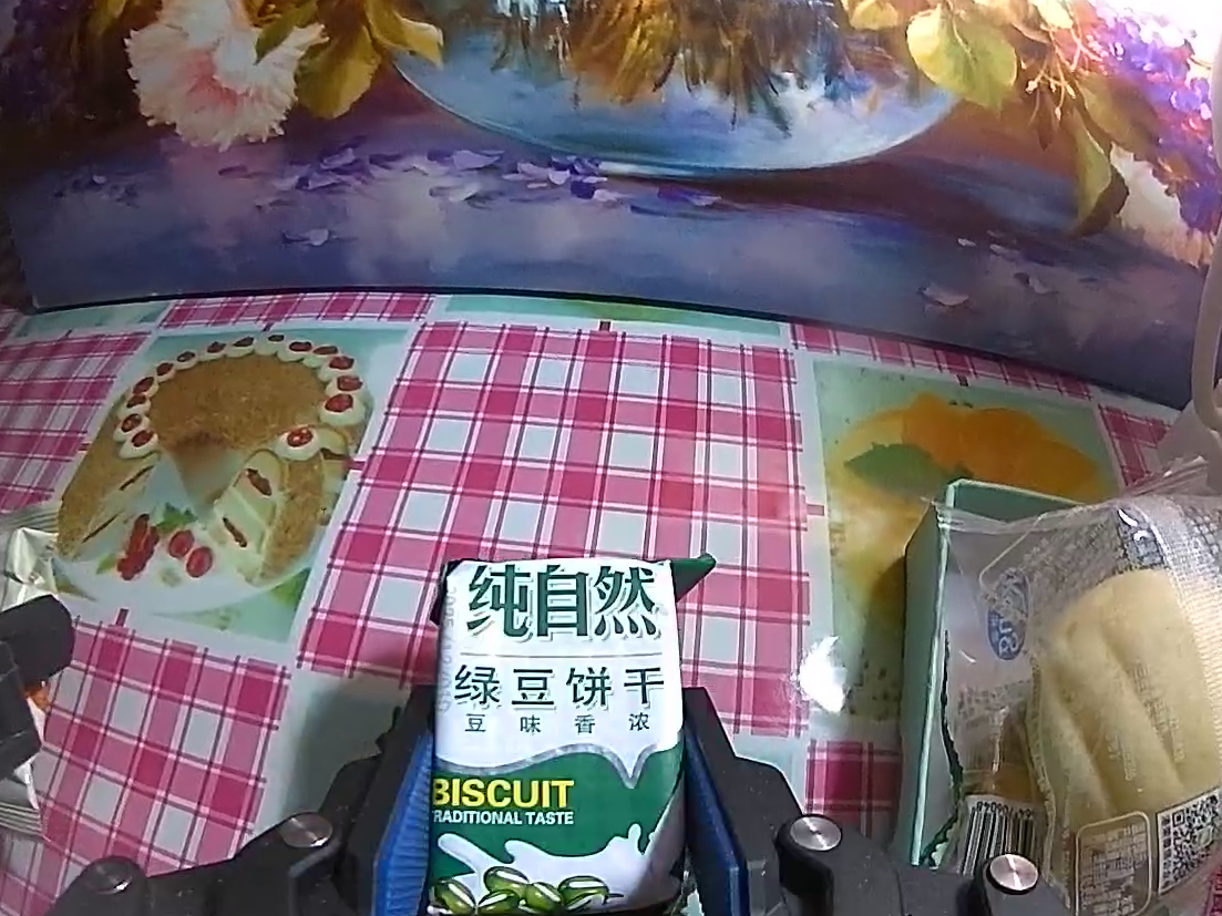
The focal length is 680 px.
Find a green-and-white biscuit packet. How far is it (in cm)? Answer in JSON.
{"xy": [561, 655], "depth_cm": 11.0}
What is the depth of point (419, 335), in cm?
21.8
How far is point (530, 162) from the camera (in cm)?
19.3
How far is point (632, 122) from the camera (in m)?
0.18
